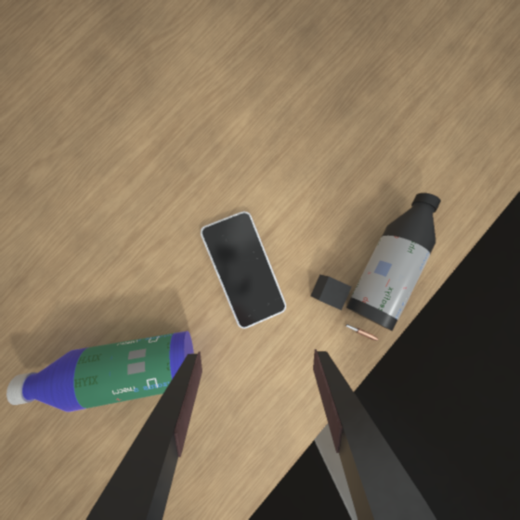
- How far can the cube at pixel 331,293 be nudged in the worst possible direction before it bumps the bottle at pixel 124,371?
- Approx. 162 millimetres
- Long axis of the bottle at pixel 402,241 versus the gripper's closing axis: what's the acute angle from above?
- Approx. 61 deg
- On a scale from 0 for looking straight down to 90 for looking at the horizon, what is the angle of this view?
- Approx. 8 deg
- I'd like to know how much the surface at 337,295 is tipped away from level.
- Approx. 0 deg
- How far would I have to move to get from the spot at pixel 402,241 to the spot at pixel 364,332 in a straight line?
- Approx. 133 millimetres
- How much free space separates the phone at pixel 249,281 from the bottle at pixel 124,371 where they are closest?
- Approx. 58 millimetres
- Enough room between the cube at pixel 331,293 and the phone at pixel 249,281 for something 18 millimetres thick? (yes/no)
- Yes
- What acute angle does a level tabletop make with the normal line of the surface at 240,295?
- Approx. 90 deg
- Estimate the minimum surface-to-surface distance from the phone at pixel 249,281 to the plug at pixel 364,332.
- Approx. 89 millimetres
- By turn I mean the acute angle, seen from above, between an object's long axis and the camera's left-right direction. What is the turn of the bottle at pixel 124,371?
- Approx. 8 deg
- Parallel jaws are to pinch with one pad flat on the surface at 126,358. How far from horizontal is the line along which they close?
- Approx. 49 deg
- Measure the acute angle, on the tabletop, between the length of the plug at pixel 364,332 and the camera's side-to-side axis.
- Approx. 25 deg
